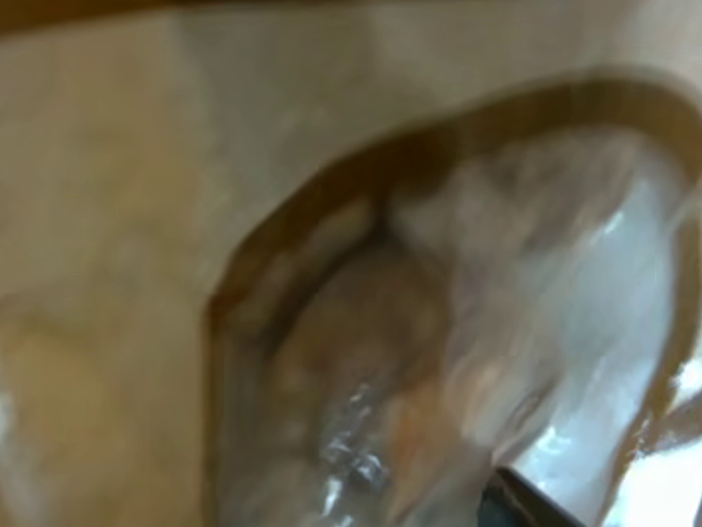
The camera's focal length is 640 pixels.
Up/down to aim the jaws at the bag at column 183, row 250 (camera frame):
up
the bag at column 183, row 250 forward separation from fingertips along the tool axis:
2cm
